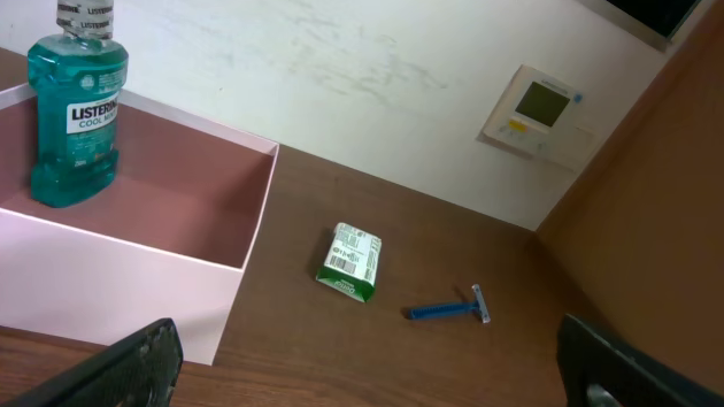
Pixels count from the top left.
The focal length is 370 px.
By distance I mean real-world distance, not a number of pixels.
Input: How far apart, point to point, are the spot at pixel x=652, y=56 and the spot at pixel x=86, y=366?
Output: approximately 79.6 cm
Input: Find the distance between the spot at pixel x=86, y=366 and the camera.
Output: approximately 7.0 cm
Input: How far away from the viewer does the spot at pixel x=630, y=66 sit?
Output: approximately 60.8 cm
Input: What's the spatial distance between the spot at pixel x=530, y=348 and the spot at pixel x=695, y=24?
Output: approximately 59.6 cm
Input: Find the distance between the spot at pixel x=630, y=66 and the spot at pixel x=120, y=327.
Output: approximately 76.4 cm
